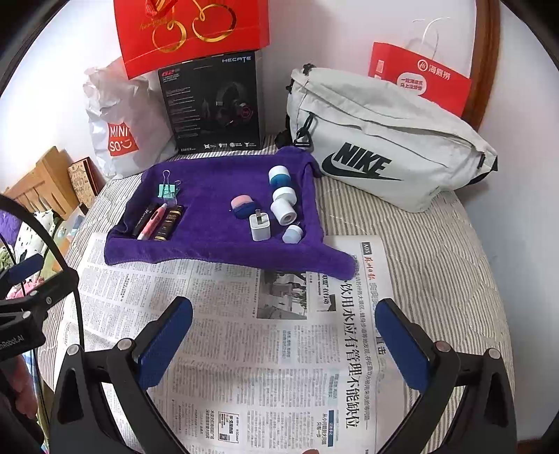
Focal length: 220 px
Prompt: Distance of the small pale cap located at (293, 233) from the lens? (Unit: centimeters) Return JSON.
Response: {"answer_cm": 29.0}

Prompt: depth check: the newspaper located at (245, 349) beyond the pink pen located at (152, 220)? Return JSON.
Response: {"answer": false}

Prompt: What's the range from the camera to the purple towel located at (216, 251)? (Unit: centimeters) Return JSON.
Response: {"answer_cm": 27.1}

